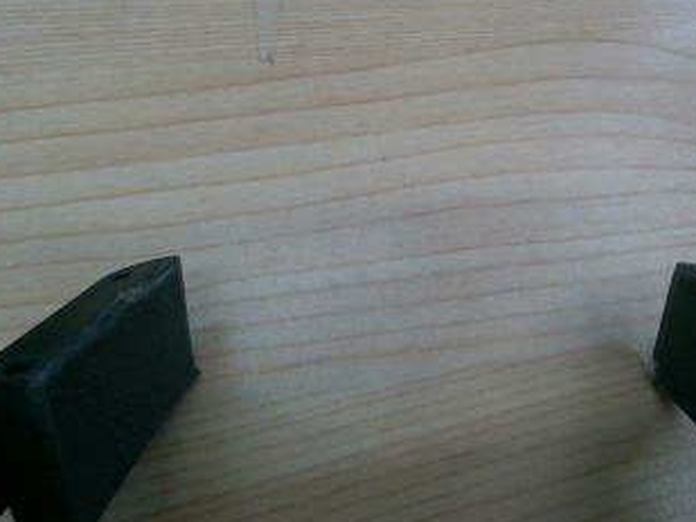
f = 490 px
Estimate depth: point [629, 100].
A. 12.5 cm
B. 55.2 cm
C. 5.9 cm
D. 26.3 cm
A
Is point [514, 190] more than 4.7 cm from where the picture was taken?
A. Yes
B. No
A
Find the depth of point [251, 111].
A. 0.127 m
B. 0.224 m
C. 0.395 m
A
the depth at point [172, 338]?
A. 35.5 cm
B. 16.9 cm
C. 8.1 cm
C
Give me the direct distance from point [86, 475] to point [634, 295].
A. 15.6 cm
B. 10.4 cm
B
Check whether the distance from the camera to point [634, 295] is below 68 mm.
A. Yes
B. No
B
